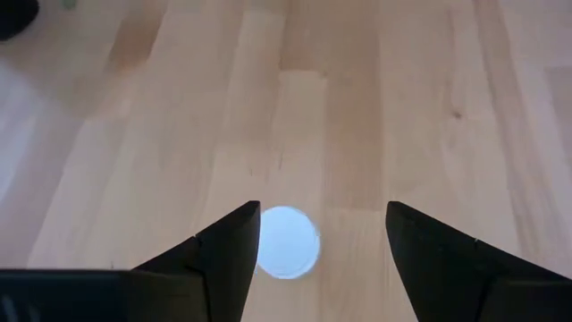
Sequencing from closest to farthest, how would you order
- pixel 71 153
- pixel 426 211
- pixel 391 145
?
pixel 426 211 → pixel 391 145 → pixel 71 153

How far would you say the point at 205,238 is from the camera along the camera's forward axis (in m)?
0.073

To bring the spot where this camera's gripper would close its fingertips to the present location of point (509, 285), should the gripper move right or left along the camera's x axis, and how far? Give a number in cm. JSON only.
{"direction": "right", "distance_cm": 3.0}

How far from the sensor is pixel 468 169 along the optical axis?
22.4 cm

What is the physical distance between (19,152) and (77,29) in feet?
0.490

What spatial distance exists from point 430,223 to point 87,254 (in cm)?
25.4

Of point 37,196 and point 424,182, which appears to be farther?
point 37,196

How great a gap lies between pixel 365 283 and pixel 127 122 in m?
0.249

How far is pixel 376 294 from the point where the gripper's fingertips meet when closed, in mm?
125

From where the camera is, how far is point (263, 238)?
152mm

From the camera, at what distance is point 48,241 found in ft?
0.771

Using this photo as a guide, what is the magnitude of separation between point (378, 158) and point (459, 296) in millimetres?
177

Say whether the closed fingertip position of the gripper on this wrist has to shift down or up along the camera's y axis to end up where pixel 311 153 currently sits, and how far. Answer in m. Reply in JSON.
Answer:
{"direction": "up", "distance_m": 0.028}

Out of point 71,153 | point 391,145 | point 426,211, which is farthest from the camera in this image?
point 71,153

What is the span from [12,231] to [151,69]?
18.5cm

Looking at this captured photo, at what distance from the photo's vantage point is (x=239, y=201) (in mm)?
232

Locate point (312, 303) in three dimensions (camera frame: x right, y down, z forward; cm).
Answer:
(1.6, 9.7, 20.1)

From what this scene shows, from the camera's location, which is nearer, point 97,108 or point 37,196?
point 37,196

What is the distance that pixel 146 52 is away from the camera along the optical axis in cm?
29.9

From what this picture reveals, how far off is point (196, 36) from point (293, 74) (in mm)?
116

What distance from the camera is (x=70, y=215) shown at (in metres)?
0.242

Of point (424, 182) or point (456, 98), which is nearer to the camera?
point (424, 182)

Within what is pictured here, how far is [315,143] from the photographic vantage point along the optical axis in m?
0.244

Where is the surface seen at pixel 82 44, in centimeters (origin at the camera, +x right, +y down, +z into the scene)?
(-22.5, -13.1, 31.2)

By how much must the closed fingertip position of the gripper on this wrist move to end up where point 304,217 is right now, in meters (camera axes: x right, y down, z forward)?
(-0.002, 0.009, 0.045)

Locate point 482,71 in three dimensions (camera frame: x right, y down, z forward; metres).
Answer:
(0.172, -0.083, 0.254)

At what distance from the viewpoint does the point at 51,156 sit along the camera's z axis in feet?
0.867
